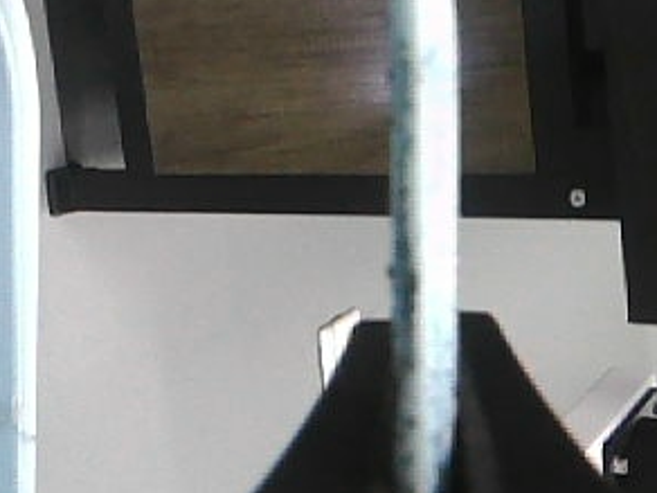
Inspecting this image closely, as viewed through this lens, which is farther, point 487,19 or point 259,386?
point 259,386

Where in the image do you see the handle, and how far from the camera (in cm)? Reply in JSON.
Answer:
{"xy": [408, 75], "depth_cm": 10.2}

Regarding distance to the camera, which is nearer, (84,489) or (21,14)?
(21,14)

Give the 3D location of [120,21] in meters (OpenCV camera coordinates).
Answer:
(-0.211, -0.228, 1.135)

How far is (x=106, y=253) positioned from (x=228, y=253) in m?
0.212

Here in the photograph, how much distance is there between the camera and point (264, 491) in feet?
0.278

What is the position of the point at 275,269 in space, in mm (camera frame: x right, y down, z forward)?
(-73, 30, 1565)

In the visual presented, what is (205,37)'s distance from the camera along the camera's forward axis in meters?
1.065

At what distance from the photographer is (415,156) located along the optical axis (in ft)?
0.333

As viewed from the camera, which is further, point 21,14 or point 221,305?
point 221,305

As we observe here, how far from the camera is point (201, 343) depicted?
4.728 feet

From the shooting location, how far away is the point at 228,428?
1.485m

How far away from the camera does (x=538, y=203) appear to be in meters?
0.898

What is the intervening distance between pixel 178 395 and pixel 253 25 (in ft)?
1.815

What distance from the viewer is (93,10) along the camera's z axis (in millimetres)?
1193

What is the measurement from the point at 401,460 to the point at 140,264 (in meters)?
1.279

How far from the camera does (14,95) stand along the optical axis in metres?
0.273

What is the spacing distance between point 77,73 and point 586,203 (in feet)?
2.044
